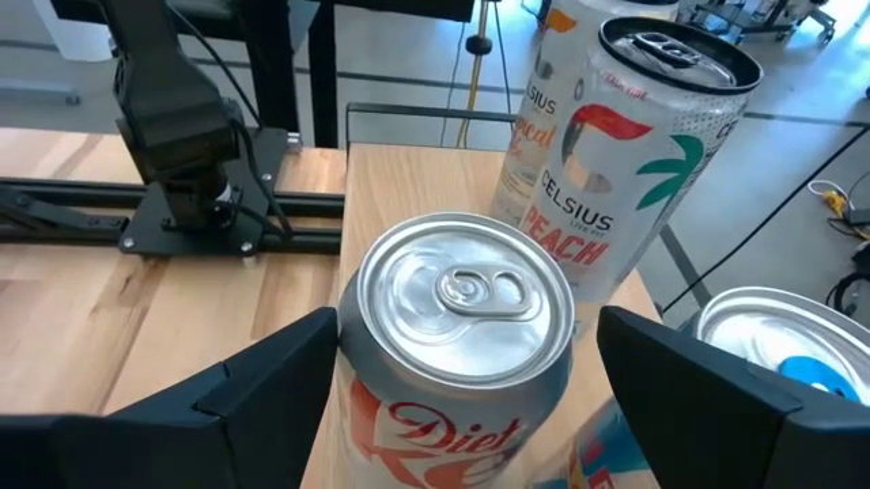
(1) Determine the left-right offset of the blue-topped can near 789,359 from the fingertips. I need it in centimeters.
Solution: Approximately 6.7 centimeters to the right.
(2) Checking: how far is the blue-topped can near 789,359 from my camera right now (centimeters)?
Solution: The depth is 9.4 centimeters.
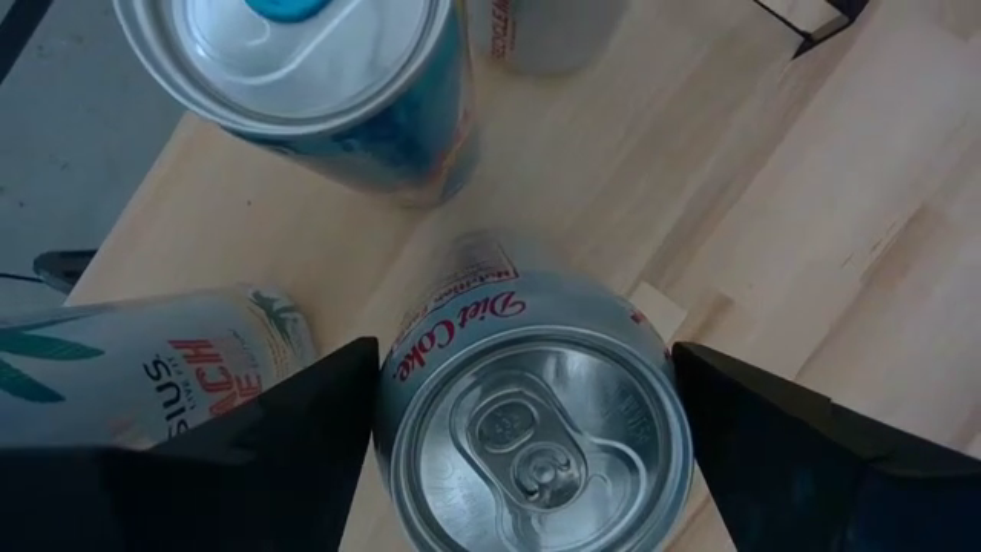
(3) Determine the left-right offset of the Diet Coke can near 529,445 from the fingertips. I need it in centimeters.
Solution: Approximately 0.4 centimeters to the left.
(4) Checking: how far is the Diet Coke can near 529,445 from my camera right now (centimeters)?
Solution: The depth is 8.6 centimeters.
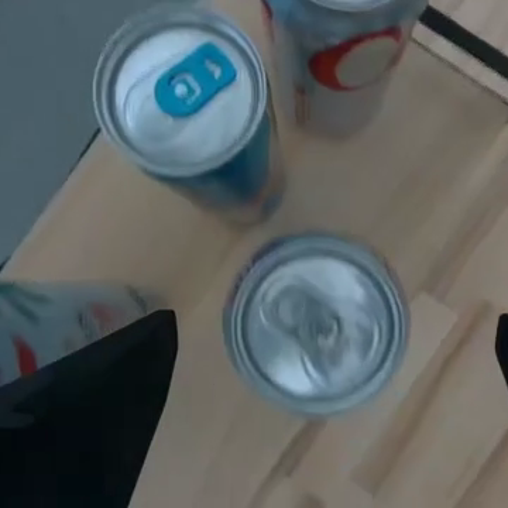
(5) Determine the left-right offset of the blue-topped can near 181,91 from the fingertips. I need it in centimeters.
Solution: Approximately 4.8 centimeters to the left.
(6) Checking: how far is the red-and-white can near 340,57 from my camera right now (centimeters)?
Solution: The depth is 16.8 centimeters.
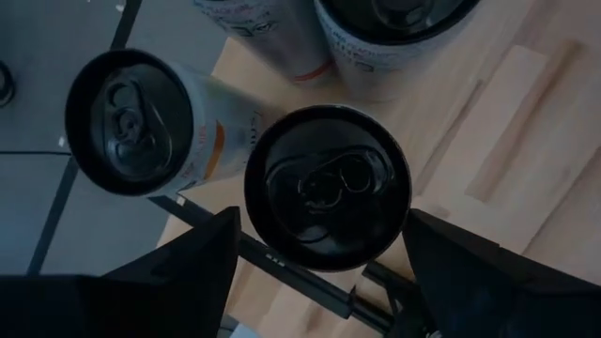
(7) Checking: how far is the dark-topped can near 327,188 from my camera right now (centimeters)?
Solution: The depth is 10.6 centimeters.
